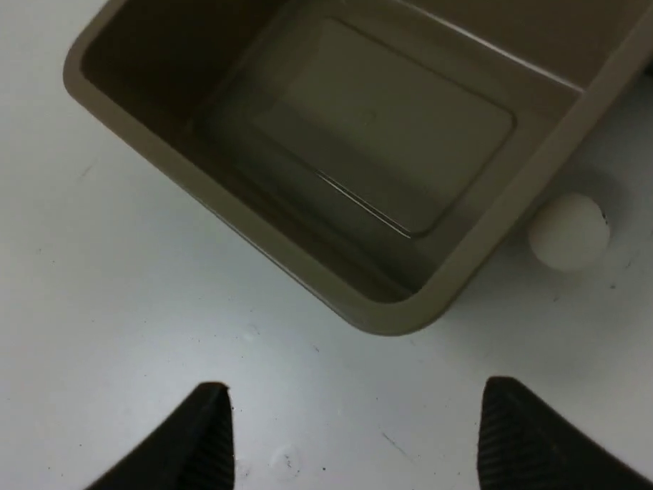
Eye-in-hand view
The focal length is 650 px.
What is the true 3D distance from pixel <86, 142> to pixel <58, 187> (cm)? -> 4.2 centimetres
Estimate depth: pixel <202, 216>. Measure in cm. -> 46.1 centimetres
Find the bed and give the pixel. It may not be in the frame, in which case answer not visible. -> not visible
